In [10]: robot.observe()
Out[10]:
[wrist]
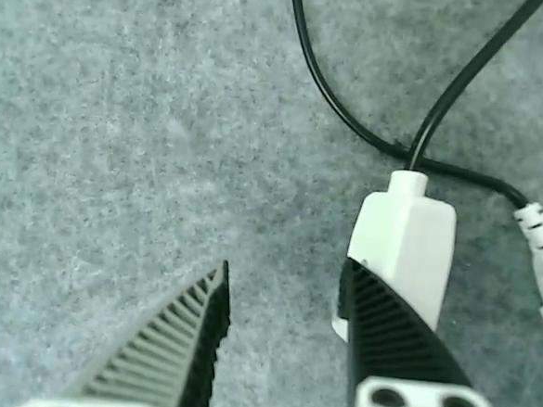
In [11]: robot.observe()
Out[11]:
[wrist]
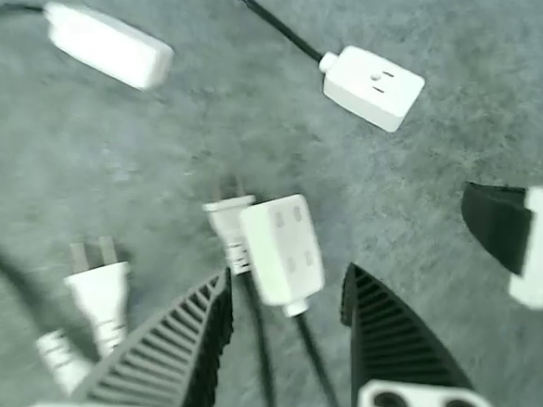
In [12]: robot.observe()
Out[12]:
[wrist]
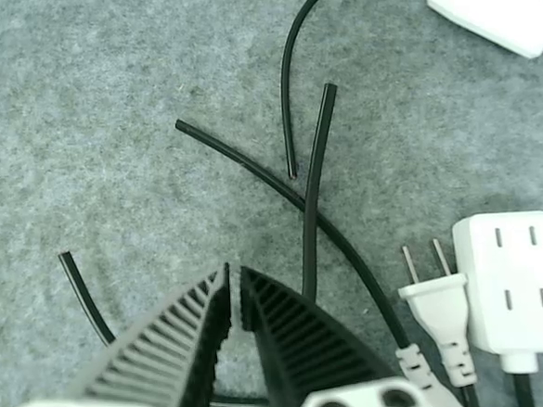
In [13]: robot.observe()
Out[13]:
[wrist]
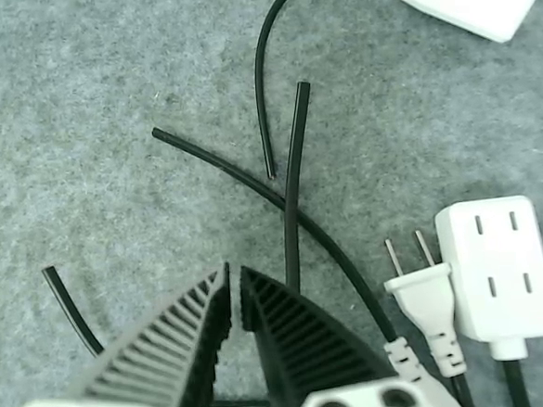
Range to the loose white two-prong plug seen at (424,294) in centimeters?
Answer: approx. 14.5 cm
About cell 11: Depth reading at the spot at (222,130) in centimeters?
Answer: approx. 19.7 cm
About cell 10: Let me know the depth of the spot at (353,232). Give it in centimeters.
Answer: approx. 13.4 cm
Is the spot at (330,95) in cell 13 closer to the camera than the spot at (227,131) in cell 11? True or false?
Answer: true
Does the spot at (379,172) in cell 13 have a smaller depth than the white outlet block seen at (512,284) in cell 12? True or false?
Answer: false
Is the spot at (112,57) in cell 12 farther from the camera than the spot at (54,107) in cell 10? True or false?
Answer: true
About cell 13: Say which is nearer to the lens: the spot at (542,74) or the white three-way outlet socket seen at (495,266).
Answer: the white three-way outlet socket seen at (495,266)
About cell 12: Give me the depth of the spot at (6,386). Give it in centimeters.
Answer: approx. 15.4 cm
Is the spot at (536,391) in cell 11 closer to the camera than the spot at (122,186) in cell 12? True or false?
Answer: false
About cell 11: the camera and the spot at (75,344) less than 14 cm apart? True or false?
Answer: false
